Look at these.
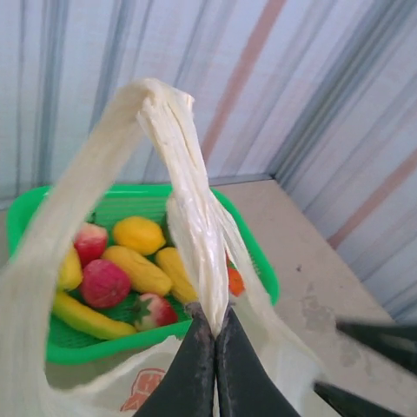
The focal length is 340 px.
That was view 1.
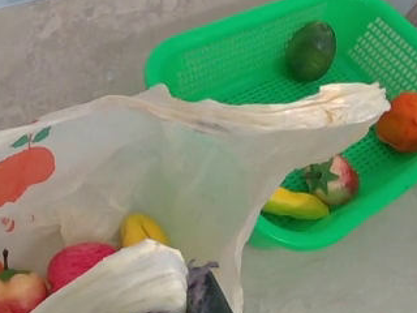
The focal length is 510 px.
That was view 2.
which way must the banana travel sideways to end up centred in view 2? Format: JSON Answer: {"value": "left"}
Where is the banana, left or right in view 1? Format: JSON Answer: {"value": "left"}
